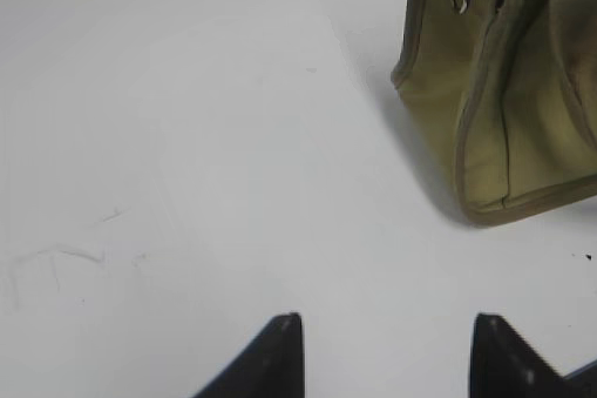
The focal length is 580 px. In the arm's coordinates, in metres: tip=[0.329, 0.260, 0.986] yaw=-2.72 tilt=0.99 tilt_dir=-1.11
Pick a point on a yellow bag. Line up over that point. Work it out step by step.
Yellow bag: at (563, 71)
Where the gripper would land: below the image
Offset right in the image ~ 0.092 m
Offset up in the image ~ 0.201 m
Image right, in the arm's axes = (cos(yaw), sin(yaw)) = (cos(-2.72), sin(-2.72)) = (-0.912, -0.409)
Image up, in the arm's axes = (-sin(yaw), cos(yaw)) = (0.409, -0.912)
Move = offset right * image right + offset up * image up = 0.092 * (-0.912, -0.409) + 0.201 * (0.409, -0.912) = (-0.002, -0.221) m
Goal = tip + move = (0.329, 0.260) + (-0.002, -0.221) = (0.327, 0.039) m
Distance to move = sqrt((-0.002)**2 + (-0.221)**2) = 0.221 m
Lined up to begin with (within 0.02 m)? 0.221 >= 0.02, so no
